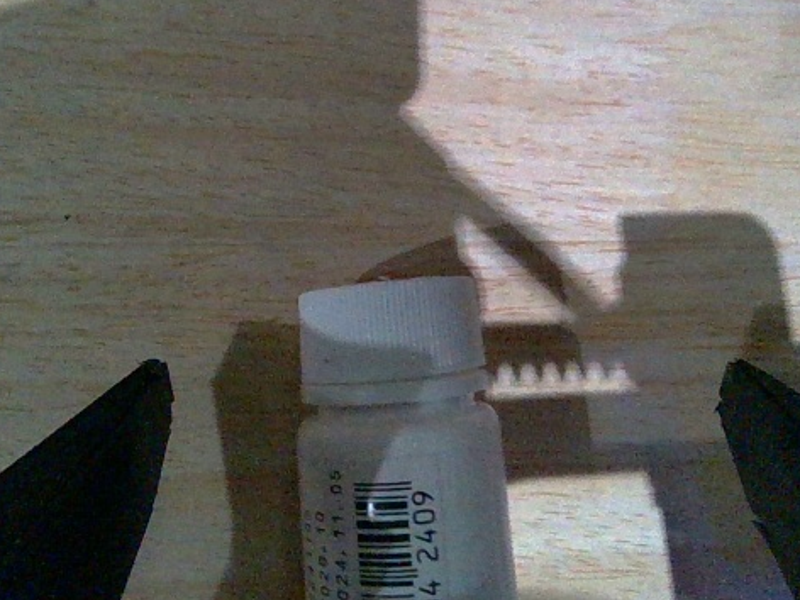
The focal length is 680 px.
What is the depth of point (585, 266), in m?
0.12
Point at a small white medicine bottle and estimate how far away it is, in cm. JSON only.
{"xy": [404, 485], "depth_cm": 8.3}
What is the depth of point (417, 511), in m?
0.08
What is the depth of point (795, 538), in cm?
8.6
